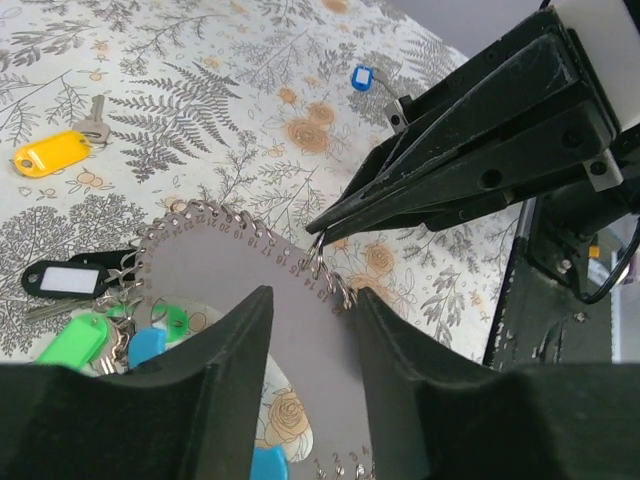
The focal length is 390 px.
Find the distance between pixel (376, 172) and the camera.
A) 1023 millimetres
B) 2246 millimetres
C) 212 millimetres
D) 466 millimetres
C
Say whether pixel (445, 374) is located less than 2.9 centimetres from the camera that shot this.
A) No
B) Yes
A
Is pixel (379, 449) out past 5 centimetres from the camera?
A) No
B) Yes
B
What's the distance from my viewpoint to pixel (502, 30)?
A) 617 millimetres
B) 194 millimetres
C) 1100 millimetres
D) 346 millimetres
A
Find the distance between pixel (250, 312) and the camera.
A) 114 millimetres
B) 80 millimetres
A
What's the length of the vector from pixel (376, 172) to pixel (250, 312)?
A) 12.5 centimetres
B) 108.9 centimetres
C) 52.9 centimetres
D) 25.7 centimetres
A
